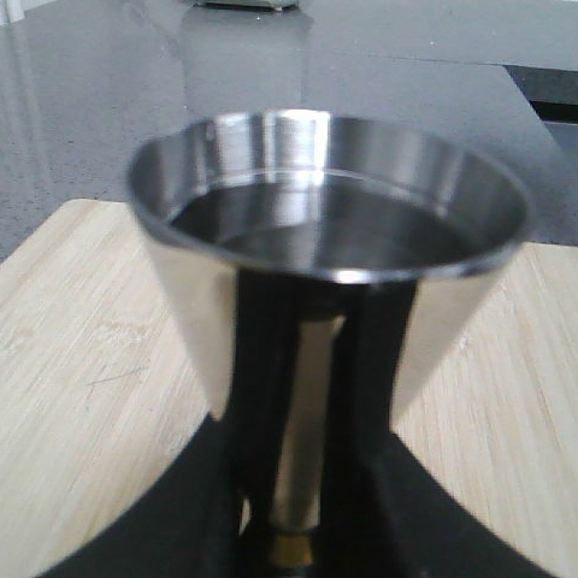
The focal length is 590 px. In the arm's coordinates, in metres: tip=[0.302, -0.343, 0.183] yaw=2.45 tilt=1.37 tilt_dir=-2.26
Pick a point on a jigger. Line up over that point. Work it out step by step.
Jigger: pixel (325, 247)
Going straight down, the gripper lands at: (293, 433)
Gap right in the picture ≈ 0.005 m
Gap up in the picture ≈ -0.004 m
Picture right, in the arm's axes = (cos(yaw), sin(yaw)) = (cos(2.45), sin(2.45)) = (-0.770, 0.638)
Picture up, in the arm's axes = (-sin(yaw), cos(yaw)) = (-0.638, -0.770)
Move = gap right · picture right + gap up · picture up = 0.005 · (-0.770, 0.638) + (-0.004) · (-0.638, -0.770) = (-0.001, 0.006) m
Target = tip + move = (0.302, -0.343) + (-0.001, 0.006) = (0.301, -0.337) m
Distance to move = √((-0.001)² + 0.006²) = 0.006 m
Lined up already (within 0.02 m)? 0.006 < 0.02, so yes
